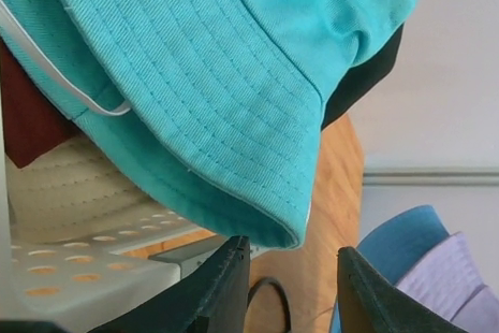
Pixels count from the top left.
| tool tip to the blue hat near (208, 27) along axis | 4.8 cm |
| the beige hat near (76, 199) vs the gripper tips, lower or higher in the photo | Higher |
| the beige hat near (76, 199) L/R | Left |
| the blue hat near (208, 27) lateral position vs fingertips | 2.7 cm to the left |
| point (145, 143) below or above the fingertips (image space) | Above |
